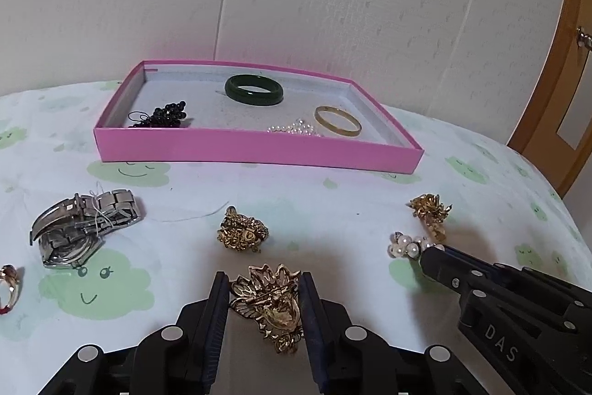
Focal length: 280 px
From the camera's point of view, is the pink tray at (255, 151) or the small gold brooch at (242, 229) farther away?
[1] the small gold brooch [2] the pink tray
[2]
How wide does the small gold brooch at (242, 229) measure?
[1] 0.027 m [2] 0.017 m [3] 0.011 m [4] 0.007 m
[1]
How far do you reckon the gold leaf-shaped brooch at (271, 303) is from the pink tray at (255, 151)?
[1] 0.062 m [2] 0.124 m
[2]
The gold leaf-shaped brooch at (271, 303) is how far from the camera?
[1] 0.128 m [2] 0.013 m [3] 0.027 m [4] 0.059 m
[1]
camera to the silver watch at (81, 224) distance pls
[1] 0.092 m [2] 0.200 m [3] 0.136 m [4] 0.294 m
[3]
